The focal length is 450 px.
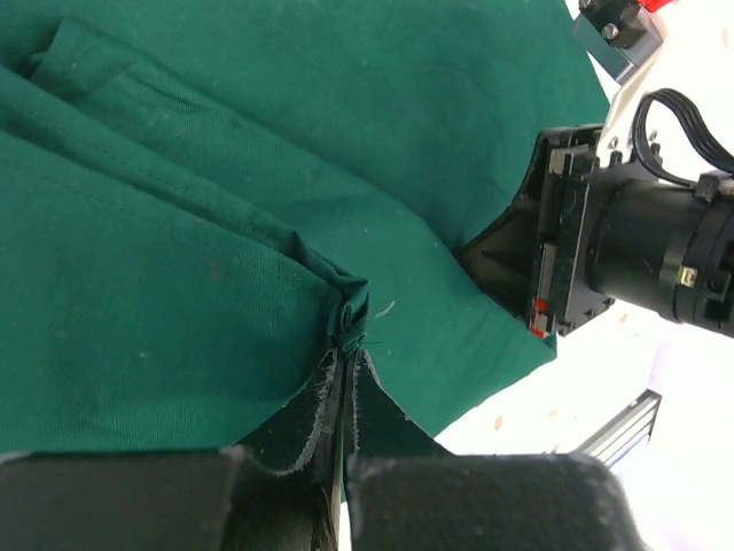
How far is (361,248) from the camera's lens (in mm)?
209

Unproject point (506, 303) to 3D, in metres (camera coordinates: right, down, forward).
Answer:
(0.077, 0.014, 0.260)

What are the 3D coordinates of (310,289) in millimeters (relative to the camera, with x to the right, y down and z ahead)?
(-25, 4, 174)

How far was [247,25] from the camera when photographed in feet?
0.594

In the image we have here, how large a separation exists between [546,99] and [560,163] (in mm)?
142

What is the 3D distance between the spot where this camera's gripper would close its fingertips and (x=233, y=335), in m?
0.053

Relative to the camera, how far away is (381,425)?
8.3 centimetres

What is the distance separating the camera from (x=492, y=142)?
285 millimetres

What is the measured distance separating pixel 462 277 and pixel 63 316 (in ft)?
0.633

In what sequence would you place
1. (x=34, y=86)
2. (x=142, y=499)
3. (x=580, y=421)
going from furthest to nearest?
(x=580, y=421), (x=34, y=86), (x=142, y=499)

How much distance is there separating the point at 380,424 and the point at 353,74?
18.3 cm

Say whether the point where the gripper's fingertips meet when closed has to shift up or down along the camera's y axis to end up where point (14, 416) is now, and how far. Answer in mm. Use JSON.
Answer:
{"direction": "down", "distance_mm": 23}

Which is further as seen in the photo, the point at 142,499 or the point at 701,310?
the point at 701,310

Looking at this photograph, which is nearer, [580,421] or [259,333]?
[259,333]

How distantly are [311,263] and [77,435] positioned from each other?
0.348 ft

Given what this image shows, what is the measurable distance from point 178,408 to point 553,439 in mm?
451

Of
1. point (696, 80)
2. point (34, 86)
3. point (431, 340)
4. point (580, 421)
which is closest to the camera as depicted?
point (34, 86)

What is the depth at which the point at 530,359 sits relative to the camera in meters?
0.338

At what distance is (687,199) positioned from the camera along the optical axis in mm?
179

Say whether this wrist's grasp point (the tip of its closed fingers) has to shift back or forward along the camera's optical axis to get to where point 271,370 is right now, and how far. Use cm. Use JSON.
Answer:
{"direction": "forward", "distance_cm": 3.1}

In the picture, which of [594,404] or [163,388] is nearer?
[163,388]

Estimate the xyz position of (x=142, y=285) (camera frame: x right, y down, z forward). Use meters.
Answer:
(-0.086, 0.002, 0.164)

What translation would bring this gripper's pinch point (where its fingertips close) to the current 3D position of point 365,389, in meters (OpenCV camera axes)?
(0.006, 0.001, -0.045)

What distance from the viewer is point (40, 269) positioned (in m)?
0.152

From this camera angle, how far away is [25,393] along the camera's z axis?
154 mm

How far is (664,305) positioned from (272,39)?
199 millimetres

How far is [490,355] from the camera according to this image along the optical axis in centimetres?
30.0
